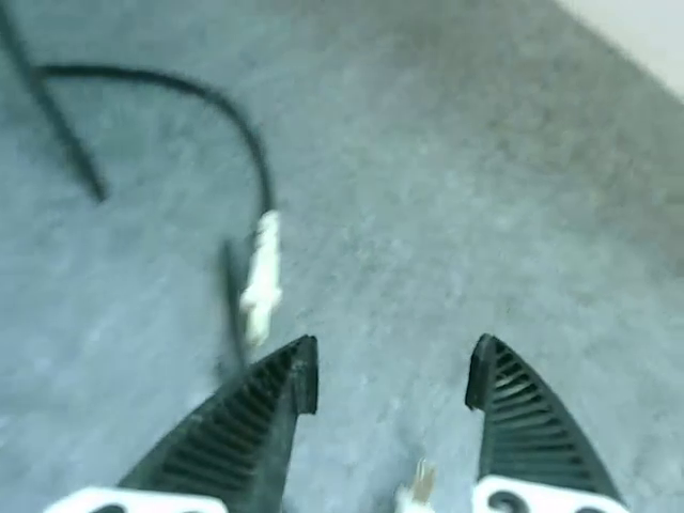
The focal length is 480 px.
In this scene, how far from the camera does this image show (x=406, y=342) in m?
0.233

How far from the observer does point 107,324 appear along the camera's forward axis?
19.6cm

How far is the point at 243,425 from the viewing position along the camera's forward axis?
3.69 inches

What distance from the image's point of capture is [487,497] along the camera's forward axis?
0.246 feet

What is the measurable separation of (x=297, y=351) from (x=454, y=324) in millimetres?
139

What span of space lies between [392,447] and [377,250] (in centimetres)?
9.2

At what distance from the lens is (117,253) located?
201 mm

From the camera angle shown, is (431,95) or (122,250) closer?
(122,250)

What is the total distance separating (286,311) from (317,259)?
2.8 centimetres

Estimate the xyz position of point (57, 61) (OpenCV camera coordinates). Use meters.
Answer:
(-0.125, -0.082, 0.203)

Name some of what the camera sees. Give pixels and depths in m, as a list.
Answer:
- loose plug (261,277): 0.209 m

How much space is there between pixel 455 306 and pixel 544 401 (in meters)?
0.144

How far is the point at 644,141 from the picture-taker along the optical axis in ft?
0.963

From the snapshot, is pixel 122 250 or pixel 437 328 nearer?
pixel 122 250

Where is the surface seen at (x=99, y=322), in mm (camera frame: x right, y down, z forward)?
(-103, 26, 196)

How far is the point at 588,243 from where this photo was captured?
27.2 cm

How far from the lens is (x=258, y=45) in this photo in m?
0.229

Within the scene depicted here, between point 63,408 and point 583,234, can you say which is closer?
point 63,408
